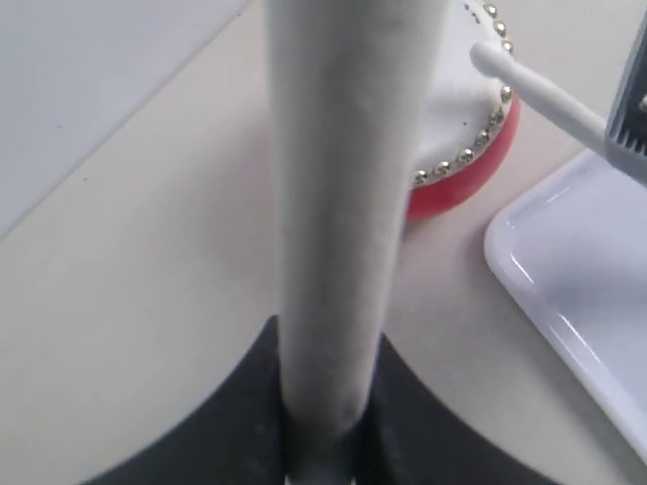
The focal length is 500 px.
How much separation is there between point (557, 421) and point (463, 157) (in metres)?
0.180

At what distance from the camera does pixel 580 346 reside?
30.8 cm

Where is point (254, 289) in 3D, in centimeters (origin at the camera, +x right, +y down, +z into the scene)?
(-4.9, 5.1, 36.1)

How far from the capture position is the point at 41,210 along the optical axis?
40.8 centimetres

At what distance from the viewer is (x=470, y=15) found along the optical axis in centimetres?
25.4

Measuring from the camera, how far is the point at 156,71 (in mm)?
400

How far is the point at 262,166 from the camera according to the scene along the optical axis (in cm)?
37.7

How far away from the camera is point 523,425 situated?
1.017 ft

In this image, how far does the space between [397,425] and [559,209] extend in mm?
292

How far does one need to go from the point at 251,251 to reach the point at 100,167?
14.8cm

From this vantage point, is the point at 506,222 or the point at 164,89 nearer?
the point at 506,222

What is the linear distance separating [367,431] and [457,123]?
7.59 inches

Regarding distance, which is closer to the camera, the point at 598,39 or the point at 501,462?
the point at 501,462

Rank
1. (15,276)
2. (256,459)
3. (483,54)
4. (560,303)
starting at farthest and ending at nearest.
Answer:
(15,276), (560,303), (483,54), (256,459)

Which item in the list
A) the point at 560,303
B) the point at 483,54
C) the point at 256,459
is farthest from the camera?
the point at 560,303

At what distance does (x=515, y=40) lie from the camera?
352mm

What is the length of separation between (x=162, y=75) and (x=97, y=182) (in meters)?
0.101

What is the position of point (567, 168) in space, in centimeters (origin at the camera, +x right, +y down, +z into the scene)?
(15.7, -3.3, 32.2)

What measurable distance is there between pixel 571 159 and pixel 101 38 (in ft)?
1.061

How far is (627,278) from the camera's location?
1.019 feet

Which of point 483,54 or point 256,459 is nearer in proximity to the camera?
point 256,459

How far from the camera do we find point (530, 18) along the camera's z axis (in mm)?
353

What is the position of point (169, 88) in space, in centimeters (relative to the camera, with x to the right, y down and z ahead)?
(-12.4, -10.6, 40.5)
